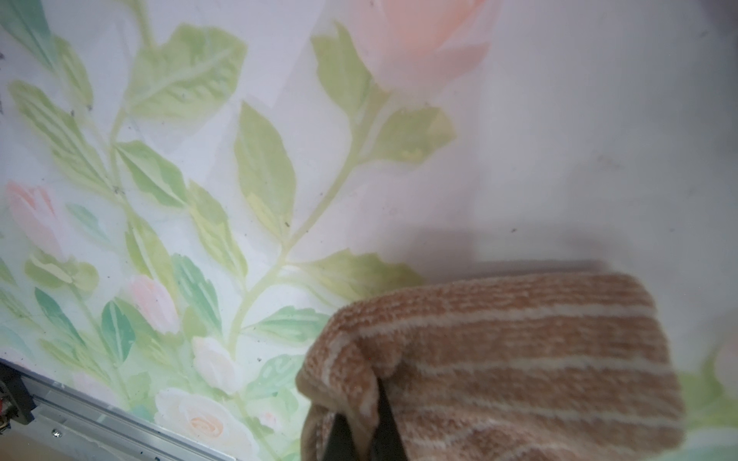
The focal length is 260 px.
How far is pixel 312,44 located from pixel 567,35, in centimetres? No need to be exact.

Around 7 centimetres.

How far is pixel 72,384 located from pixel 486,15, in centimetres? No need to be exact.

Around 37 centimetres.

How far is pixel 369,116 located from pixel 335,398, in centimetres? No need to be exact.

Around 8 centimetres.

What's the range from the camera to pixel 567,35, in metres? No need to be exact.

Around 0.07 metres.

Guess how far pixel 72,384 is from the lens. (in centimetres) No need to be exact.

Around 22 centimetres.

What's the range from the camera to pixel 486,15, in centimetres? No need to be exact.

Around 7 centimetres.

